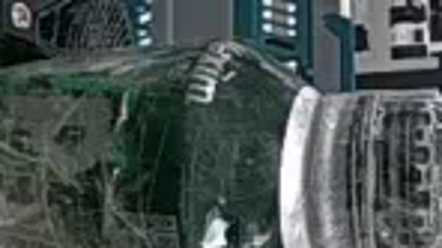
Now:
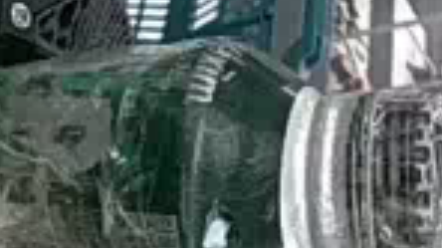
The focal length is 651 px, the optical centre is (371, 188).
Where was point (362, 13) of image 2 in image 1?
out of view
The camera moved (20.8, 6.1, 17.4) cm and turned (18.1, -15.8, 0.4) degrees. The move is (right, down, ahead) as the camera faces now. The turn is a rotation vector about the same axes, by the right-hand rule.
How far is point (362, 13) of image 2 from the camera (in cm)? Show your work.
In image 1: out of view, so can't triangulate
Estimated depth: about 360.2 cm
